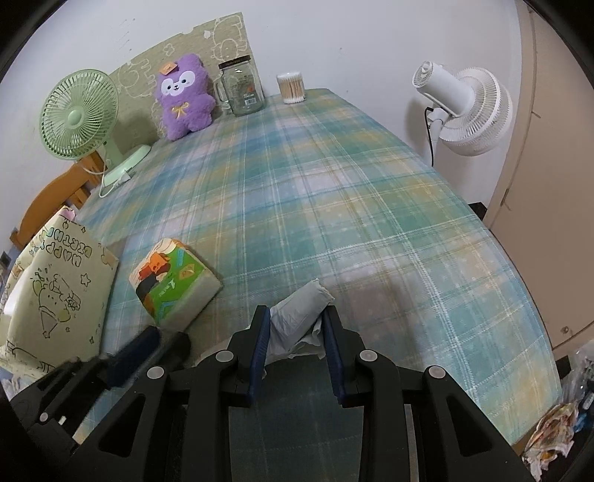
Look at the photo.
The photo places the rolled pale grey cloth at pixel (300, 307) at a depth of 0.114 meters.
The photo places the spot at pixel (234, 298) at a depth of 0.155 meters.
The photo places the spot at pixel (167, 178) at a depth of 0.313 meters.
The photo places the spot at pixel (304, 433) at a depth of 0.094 meters.
